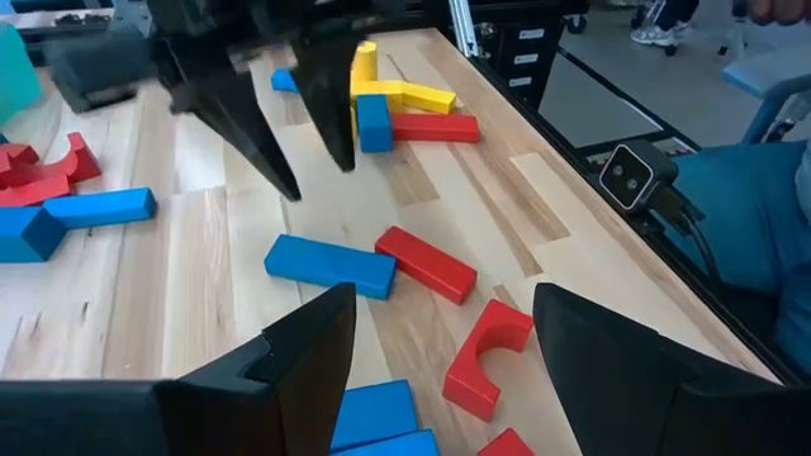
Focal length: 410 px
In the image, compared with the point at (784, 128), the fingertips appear lower.
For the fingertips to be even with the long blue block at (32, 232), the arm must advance 17.1cm.
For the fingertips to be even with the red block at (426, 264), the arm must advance 17.1cm.
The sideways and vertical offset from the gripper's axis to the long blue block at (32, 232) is 27.7cm left and 4.3cm down.
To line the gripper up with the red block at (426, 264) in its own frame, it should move 0.1cm right and 6.6cm down.
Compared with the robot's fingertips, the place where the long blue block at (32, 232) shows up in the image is higher.
